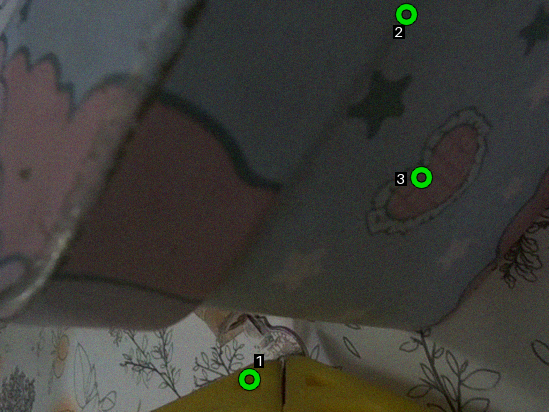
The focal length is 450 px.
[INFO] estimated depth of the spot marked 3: 6 cm
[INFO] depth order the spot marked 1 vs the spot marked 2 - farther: the spot marked 1
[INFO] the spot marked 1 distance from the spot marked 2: 7 cm
